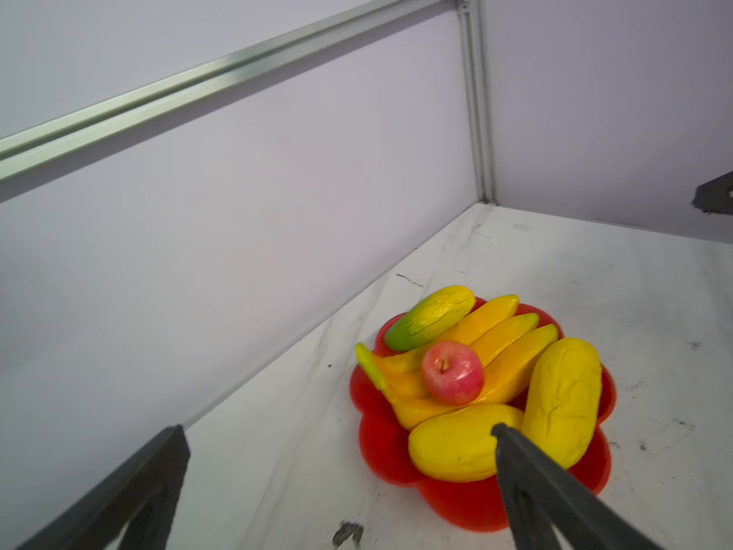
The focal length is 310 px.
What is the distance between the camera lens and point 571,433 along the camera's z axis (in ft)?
0.831

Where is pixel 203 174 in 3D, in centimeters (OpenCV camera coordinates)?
(-22.2, -12.7, 40.1)

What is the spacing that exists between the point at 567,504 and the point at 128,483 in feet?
0.318

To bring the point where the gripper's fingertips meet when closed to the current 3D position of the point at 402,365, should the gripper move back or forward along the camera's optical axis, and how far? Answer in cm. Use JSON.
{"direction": "forward", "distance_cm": 28.9}

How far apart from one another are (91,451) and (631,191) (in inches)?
36.61

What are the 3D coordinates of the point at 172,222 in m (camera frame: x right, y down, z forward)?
(-0.261, -0.066, 0.395)

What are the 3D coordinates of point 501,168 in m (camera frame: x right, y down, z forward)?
(0.301, -0.225, 0.721)

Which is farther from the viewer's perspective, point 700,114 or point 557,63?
point 557,63

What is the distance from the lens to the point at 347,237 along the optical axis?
0.576 metres

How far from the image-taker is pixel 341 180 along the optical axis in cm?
53.5

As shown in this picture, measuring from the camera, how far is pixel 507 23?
56.5 cm

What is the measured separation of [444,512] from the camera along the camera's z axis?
254 mm

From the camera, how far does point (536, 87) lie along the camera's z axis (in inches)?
23.05

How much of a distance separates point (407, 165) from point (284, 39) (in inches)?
11.94

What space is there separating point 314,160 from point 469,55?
1.267 ft

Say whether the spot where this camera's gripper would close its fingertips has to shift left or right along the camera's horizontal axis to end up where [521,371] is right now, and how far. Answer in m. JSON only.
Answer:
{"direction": "right", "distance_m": 0.166}

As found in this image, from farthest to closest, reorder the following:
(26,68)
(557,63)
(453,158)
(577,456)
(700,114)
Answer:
(453,158), (557,63), (700,114), (26,68), (577,456)

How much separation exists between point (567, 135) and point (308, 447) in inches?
25.73

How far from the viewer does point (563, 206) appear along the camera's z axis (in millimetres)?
663

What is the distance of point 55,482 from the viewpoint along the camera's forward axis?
1.290 feet

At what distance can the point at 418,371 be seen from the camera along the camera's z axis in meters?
0.381

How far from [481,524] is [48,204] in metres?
0.513

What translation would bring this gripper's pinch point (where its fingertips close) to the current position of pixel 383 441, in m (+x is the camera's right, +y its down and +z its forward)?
(0.024, 0.109, 0.226)

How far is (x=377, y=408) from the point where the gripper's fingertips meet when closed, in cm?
27.3

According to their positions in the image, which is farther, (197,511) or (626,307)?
(626,307)

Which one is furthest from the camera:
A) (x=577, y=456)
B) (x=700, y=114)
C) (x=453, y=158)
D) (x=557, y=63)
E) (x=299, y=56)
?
(x=453, y=158)
